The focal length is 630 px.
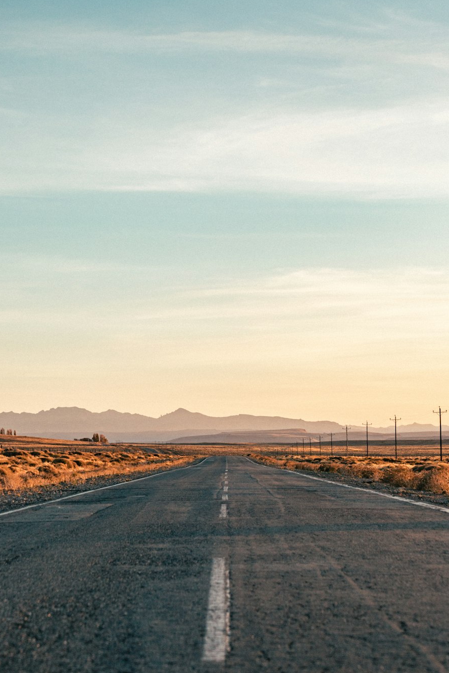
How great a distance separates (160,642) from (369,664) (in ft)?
5.01

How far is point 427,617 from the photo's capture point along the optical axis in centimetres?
526

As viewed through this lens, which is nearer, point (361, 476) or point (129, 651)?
point (129, 651)

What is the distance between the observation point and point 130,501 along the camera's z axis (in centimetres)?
1660

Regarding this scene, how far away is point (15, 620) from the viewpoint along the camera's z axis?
5401 millimetres

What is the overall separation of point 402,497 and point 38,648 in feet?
44.2

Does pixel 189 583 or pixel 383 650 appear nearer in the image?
pixel 383 650

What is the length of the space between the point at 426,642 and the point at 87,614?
2837 mm

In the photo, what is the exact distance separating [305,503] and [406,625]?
1019cm

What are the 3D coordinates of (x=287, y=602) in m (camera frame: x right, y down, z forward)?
(0.58, 2.46, 5.85)

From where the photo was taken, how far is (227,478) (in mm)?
28505

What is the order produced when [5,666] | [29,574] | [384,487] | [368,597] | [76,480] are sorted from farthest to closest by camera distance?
[76,480] → [384,487] → [29,574] → [368,597] → [5,666]

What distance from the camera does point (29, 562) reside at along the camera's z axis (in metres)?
7.91

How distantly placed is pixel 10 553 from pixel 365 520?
6225 mm

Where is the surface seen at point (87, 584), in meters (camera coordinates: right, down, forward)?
(-1.45, 2.63, 6.69)

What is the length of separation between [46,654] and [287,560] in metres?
3.92

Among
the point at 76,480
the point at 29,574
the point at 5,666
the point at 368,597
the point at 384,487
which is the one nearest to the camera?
the point at 5,666

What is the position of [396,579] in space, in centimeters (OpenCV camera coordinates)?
(182, 258, 669)

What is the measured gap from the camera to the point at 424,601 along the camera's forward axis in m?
5.80

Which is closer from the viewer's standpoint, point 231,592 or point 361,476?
point 231,592

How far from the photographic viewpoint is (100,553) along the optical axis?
8510mm

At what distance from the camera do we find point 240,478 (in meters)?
28.3

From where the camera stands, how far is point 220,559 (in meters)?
7.98
